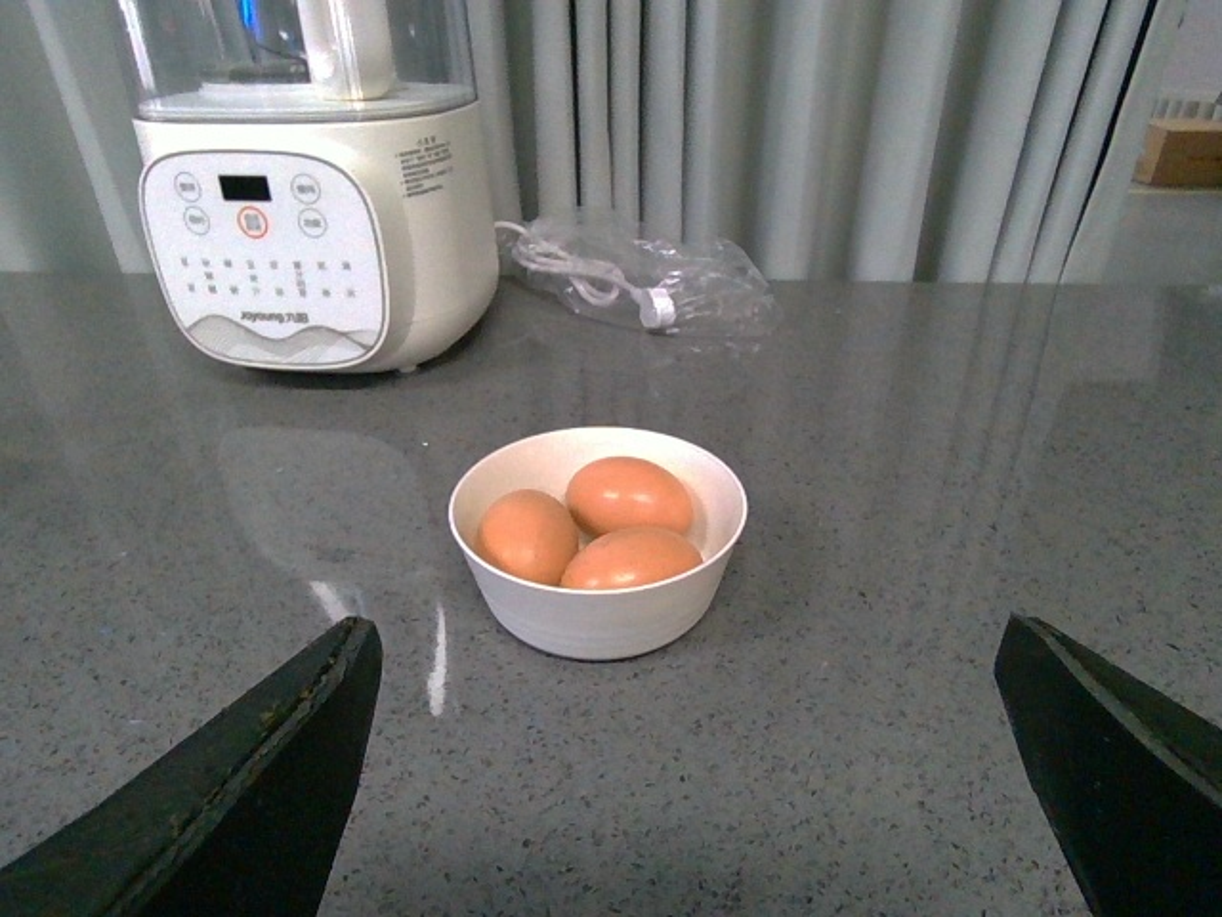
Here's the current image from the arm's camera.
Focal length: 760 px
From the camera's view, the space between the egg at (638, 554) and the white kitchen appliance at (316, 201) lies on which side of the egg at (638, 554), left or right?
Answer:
left
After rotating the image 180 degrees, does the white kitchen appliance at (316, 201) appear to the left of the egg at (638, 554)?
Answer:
no
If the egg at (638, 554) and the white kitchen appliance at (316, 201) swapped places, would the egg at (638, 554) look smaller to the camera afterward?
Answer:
yes
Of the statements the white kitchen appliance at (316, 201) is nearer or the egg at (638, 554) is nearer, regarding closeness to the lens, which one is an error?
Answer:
the white kitchen appliance is nearer
